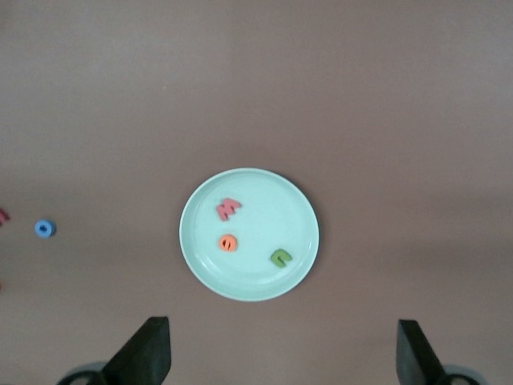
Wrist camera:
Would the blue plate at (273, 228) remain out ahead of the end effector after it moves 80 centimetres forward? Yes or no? No
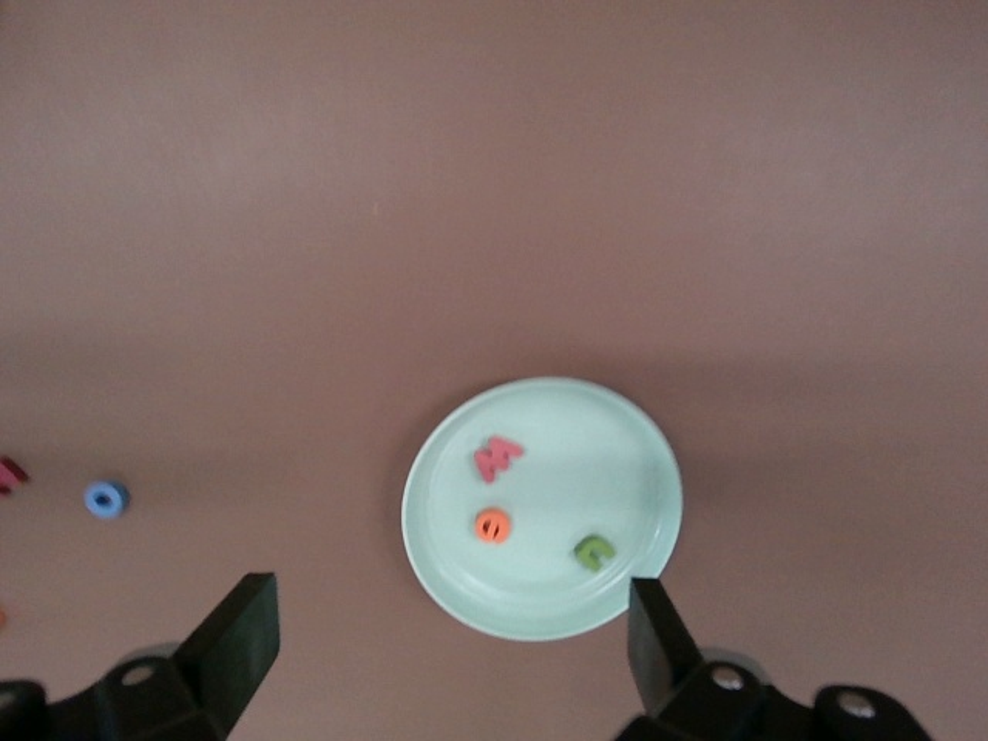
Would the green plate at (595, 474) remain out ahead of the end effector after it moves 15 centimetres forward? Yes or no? Yes
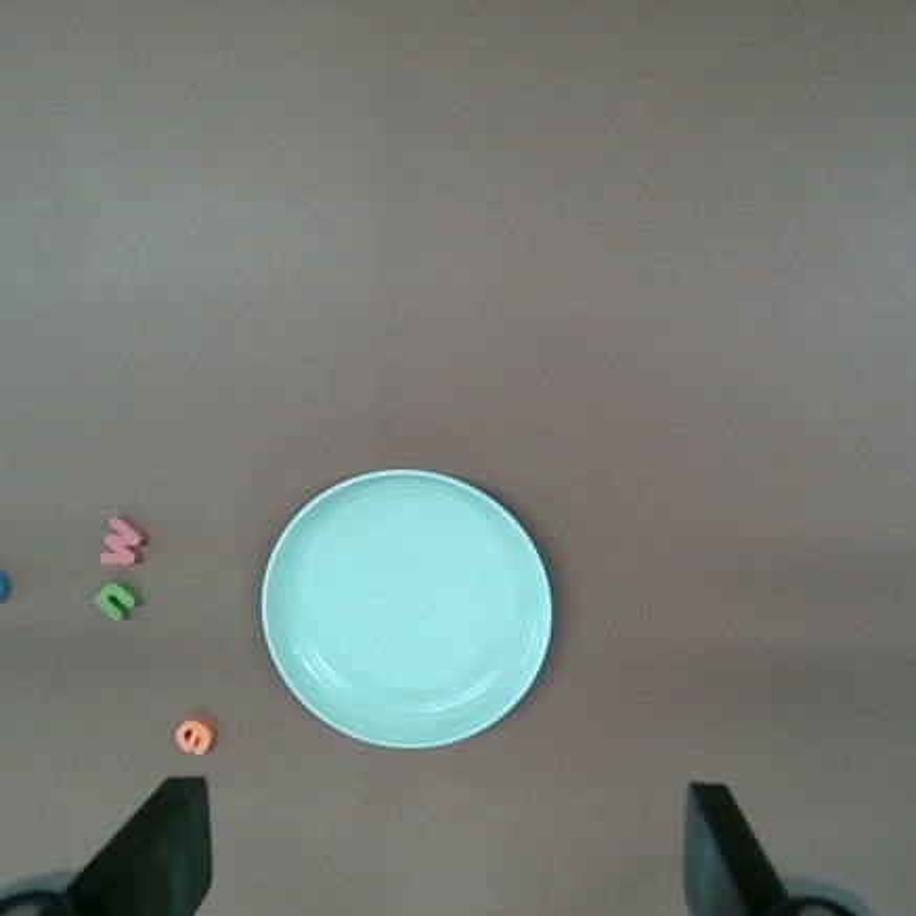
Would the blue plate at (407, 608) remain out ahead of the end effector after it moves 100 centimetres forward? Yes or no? No
